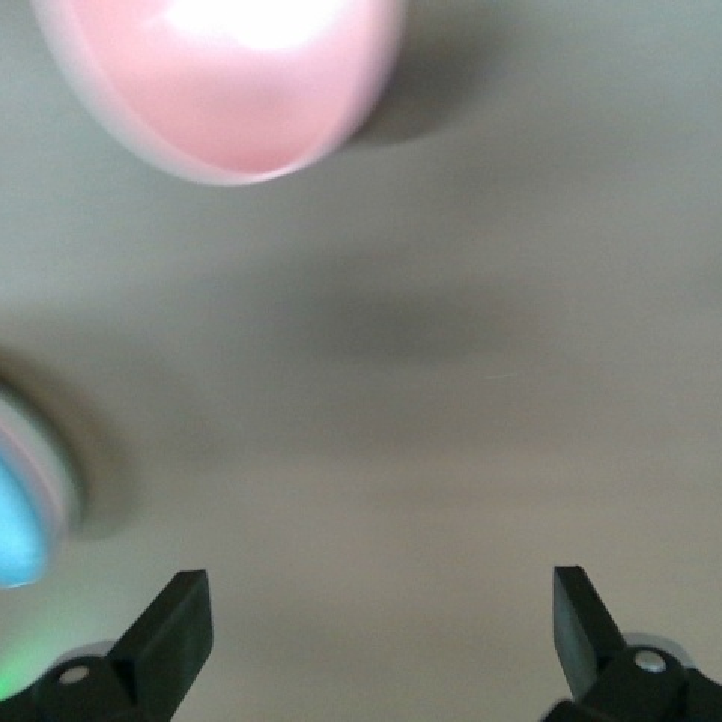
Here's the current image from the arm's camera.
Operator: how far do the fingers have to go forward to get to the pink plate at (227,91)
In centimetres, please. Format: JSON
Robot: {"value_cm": 13.0}
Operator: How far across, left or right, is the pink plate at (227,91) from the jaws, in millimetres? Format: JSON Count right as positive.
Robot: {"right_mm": -80}
